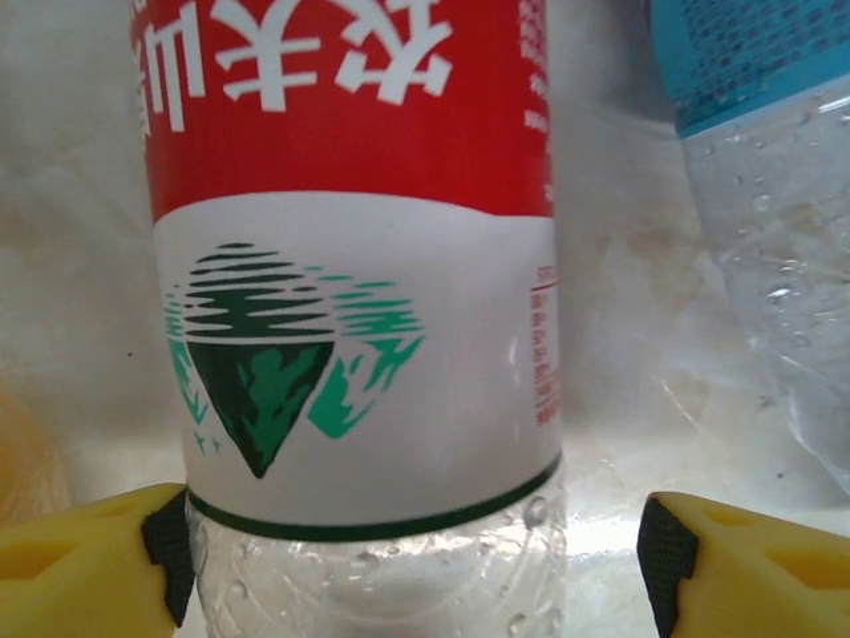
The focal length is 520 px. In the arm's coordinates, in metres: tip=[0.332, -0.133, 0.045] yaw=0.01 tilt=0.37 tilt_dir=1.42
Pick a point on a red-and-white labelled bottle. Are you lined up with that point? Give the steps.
Red-and-white labelled bottle: at (360, 334)
Going straight down, the gripper lands at: (420, 514)
Offset right in the image: about -0.009 m
Offset up in the image: about 0.035 m
Image right, in the arm's axes = (cos(yaw), sin(yaw)) = (cos(0.01), sin(0.01)) = (1.000, 0.010)
Image up, in the arm's axes = (-sin(yaw), cos(yaw)) = (-0.010, 1.000)
Move = offset right * image right + offset up * image up = -0.009 * (1.000, 0.010) + 0.035 * (-0.010, 1.000) = (-0.009, 0.035) m
Goal = tip + move = (0.332, -0.133) + (-0.009, 0.035) = (0.323, -0.098) m
Length of the move = sqrt((-0.009)^2 + 0.035^2) = 0.036 m
Lined up (within 0.02 m)? 0.036 >= 0.02, so no
